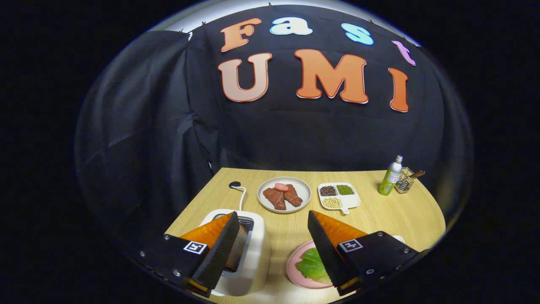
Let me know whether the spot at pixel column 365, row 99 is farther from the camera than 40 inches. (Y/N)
N
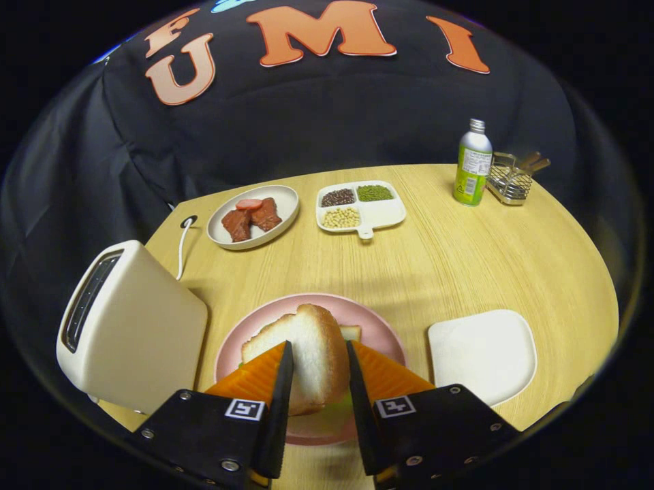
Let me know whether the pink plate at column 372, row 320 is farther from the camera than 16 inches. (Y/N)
N
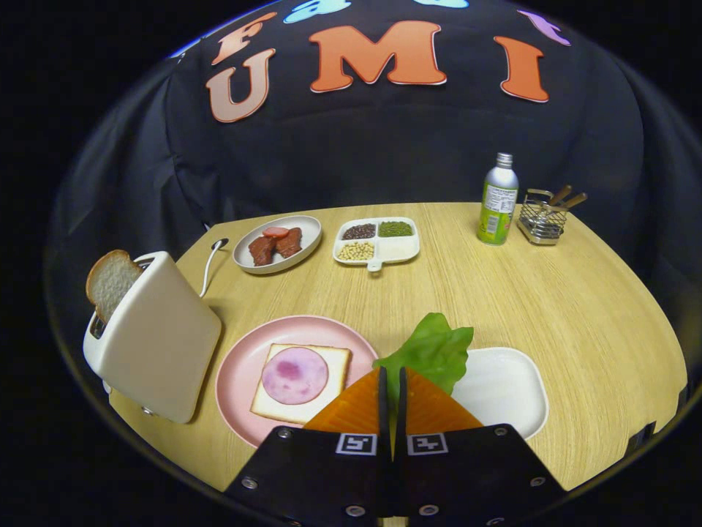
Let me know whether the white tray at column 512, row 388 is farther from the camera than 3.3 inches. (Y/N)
Y
